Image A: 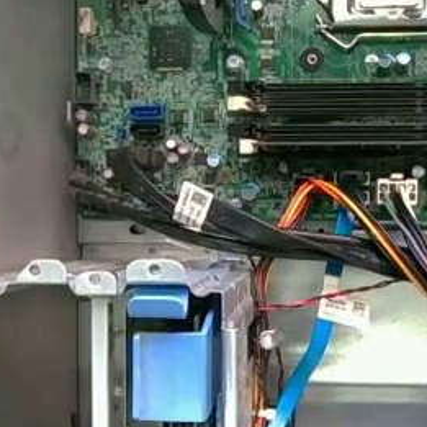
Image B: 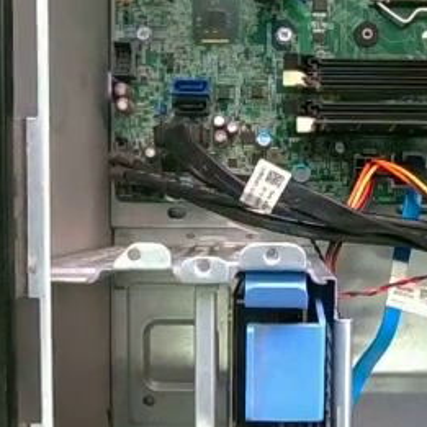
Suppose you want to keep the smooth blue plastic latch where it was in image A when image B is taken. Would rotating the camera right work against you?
no
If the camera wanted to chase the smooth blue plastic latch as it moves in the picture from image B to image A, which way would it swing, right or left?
left
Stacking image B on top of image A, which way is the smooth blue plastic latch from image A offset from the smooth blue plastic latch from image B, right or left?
left
